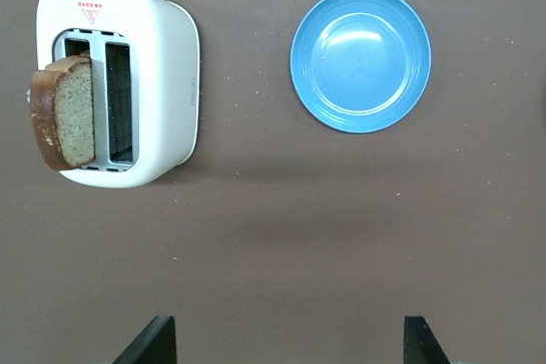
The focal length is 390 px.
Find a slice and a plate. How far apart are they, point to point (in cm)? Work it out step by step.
Slice: pixel (62, 87), depth: about 36.0 cm
Plate: pixel (360, 52), depth: about 55.8 cm
Offset in the image plane: about 31.5 cm
Depth offset = 55.8 - 36.0 = 19.8 cm
Distance = sqrt(offset in the image plane^2 + depth offset^2) = sqrt(31.5^2 + 19.8^2) = 37.2 cm
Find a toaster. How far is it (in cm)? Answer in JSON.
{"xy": [139, 37], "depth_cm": 40.1}
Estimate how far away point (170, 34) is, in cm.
43.8
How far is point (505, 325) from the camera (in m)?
0.693
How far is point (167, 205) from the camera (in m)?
0.616
